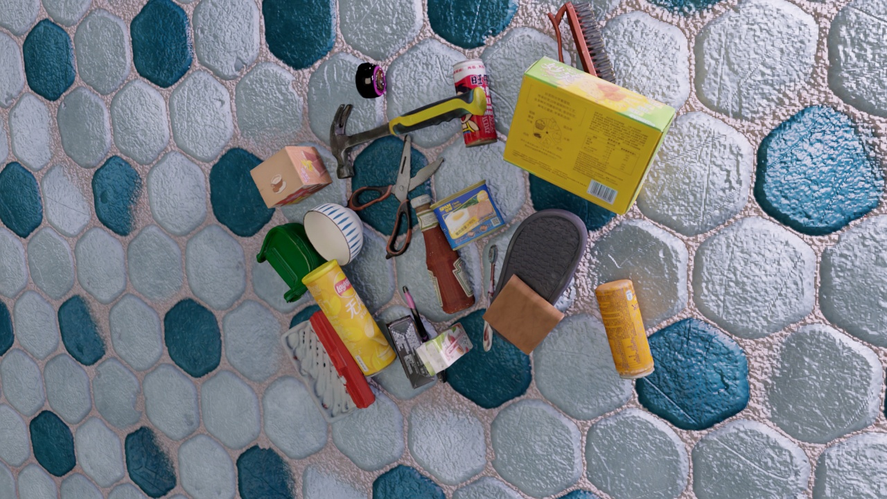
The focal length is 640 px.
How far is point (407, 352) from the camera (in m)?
1.089
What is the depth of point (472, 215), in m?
1.016
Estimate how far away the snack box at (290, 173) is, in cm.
115.6
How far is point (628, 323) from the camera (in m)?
0.953
